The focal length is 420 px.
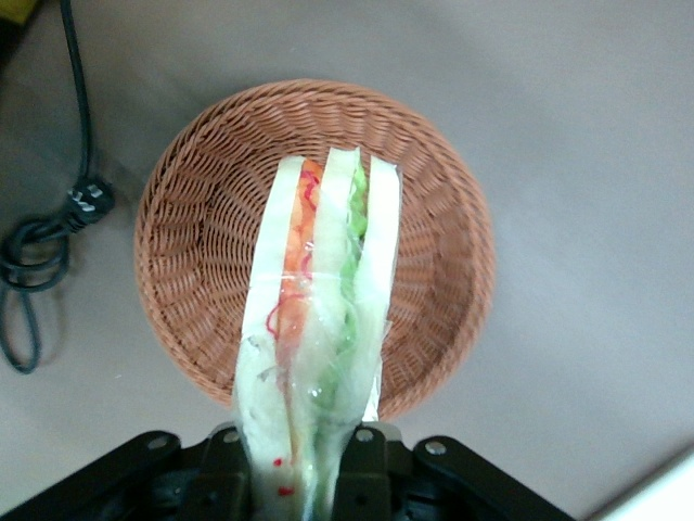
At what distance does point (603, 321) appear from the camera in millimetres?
392

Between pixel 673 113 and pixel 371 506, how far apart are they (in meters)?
0.413

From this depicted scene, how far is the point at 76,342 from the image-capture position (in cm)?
43.0

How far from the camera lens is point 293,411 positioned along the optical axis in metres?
0.113

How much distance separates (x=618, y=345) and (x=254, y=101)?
0.391 meters

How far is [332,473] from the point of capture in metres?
0.108

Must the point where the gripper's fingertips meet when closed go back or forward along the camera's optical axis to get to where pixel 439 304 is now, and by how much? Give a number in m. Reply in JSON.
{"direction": "forward", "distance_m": 0.207}

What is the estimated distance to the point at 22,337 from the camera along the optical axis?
1.410 feet

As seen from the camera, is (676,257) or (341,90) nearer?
(341,90)

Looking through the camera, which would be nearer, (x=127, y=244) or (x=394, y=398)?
(x=394, y=398)

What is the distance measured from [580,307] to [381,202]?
0.327 m

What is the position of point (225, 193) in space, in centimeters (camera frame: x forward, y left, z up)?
(37.1, 11.0, 6.4)

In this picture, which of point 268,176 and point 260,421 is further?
point 268,176

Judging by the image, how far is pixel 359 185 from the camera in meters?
0.146

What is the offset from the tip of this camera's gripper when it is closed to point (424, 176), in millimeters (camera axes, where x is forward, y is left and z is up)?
(177, -72, 125)

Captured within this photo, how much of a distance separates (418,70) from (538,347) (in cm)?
27.7

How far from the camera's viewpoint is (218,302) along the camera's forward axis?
39.5 centimetres

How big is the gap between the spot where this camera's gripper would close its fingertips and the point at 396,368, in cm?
22.8

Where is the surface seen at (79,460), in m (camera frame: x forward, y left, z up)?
(0.465, 0.301, -0.216)

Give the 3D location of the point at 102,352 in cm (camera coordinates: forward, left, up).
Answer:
(43.1, 25.5, -8.9)

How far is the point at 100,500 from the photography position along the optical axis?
0.091 meters

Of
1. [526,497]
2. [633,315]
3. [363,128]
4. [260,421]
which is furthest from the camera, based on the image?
[633,315]

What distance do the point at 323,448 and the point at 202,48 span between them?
0.360m

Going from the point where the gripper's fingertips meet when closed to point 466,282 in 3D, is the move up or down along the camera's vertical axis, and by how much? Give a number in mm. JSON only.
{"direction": "up", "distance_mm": 39}

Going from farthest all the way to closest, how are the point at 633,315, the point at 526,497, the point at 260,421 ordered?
the point at 633,315, the point at 260,421, the point at 526,497

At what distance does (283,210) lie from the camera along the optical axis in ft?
0.460

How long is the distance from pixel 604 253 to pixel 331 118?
0.270 metres
